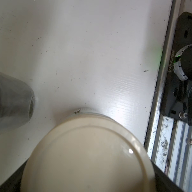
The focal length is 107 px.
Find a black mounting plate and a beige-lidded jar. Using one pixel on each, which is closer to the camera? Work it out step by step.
Black mounting plate: pixel (181, 41), depth ≈ 20.3 cm
Beige-lidded jar: pixel (88, 159), depth ≈ 6.7 cm
Compare the depths: 6.7 < 20.3
Closer: beige-lidded jar
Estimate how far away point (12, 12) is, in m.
0.192
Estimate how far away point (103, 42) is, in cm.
20.2
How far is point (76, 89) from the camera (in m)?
0.191
